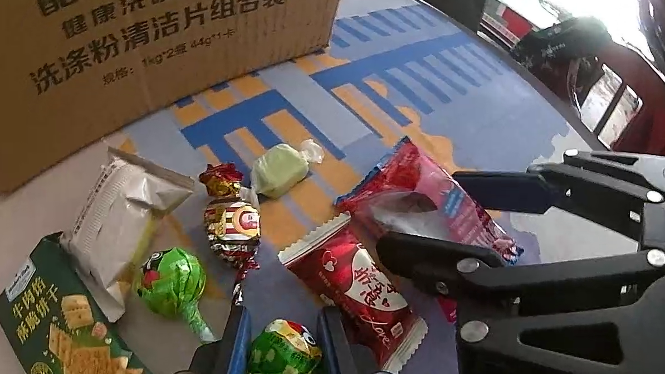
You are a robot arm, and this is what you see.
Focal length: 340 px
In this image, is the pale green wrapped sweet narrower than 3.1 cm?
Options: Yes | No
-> Yes
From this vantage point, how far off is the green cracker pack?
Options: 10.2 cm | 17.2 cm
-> 10.2 cm
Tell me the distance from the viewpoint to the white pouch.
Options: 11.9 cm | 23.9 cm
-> 11.9 cm
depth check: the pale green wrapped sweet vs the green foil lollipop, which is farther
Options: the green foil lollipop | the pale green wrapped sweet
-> the pale green wrapped sweet
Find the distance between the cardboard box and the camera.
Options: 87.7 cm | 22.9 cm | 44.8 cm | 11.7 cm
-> 11.7 cm
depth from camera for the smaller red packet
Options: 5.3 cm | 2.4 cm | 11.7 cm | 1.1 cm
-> 11.7 cm
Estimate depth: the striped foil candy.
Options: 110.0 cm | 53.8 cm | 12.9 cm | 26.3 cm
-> 12.9 cm
